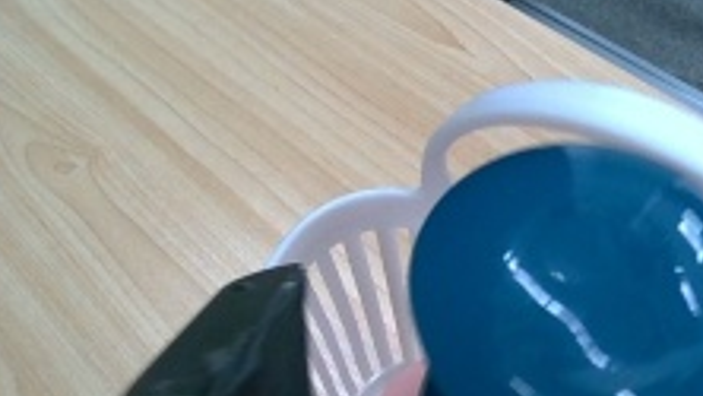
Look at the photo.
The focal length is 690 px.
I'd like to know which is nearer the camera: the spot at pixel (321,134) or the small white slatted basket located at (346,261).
small white slatted basket located at (346,261)
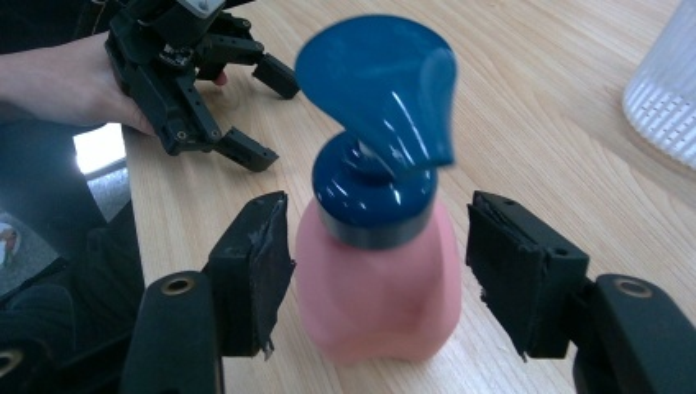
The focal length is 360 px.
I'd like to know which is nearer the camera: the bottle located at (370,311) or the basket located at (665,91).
bottle
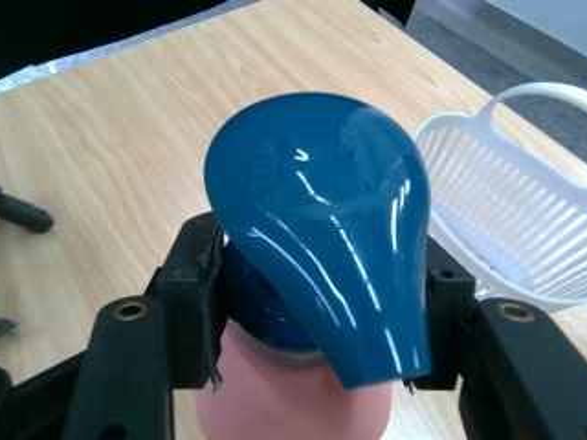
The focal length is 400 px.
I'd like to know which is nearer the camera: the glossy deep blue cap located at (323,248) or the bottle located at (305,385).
glossy deep blue cap
